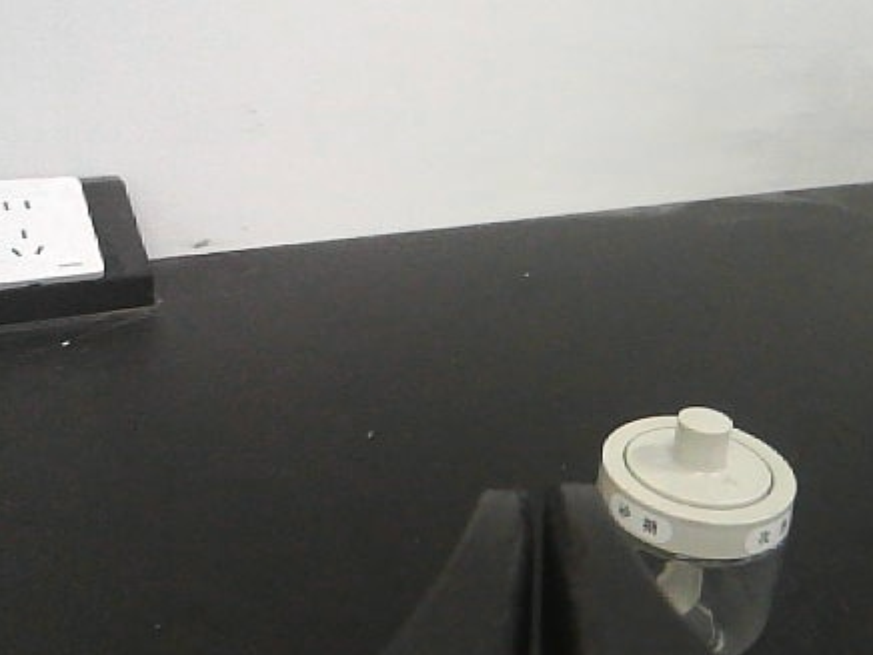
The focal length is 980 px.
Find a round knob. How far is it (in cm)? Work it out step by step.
Pixel: (701, 445)
Opposite edges: (696, 470), (706, 409)
Span in the image = √((706 - 696)² + (470 - 409)²) = 62 px
Physical span ≈ 2.5 cm
Distance from the camera = focal length · physical span / span in the image = 980 · 2.5 / 62 = 39.5 cm
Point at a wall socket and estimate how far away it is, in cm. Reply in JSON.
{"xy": [15, 231], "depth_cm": 64.9}
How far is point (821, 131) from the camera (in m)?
1.15
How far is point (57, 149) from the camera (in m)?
0.70
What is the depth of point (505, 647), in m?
0.08
